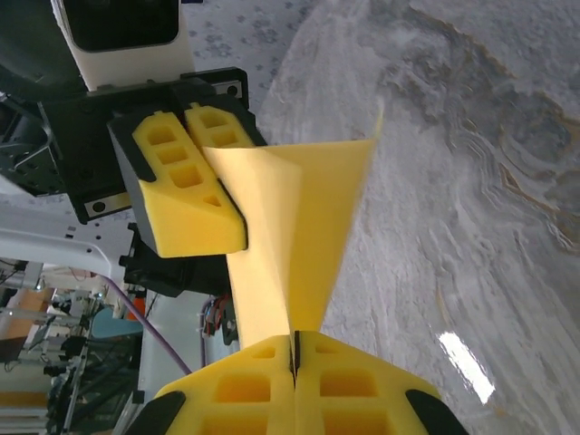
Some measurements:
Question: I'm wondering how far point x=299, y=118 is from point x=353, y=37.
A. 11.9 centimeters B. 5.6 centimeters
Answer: A

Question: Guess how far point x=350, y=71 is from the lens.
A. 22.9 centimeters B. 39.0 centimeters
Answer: B

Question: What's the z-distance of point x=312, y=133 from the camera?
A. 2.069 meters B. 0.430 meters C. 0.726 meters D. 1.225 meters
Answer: B

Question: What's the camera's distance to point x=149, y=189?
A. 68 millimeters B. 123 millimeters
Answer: B

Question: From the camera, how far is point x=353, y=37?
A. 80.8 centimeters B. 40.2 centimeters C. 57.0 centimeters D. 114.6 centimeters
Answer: B

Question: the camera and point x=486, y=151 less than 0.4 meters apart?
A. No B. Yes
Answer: B

